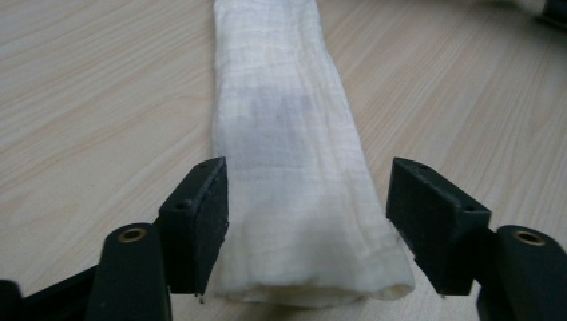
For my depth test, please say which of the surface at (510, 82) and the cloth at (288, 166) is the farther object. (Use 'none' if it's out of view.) surface at (510, 82)
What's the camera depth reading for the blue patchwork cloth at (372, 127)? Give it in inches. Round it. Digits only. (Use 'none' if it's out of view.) none
